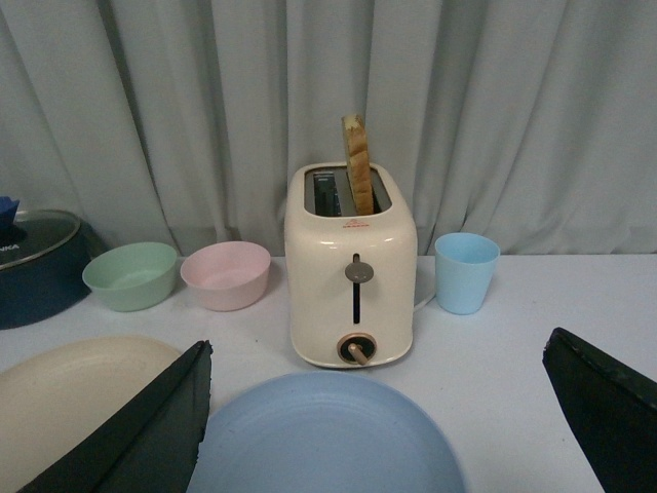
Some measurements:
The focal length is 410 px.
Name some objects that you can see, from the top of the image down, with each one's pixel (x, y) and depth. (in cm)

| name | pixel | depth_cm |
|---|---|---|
| gray curtain | [529, 126] | 50.0 |
| bread slice | [354, 135] | 40.2 |
| glass pot lid | [33, 234] | 52.4 |
| dark blue pot | [44, 256] | 48.9 |
| light blue cup | [465, 263] | 52.0 |
| pink bowl | [230, 275] | 58.4 |
| green bowl | [141, 275] | 58.4 |
| cream toaster | [351, 276] | 34.0 |
| beige plate | [53, 400] | 39.9 |
| blue plate | [324, 430] | 36.4 |

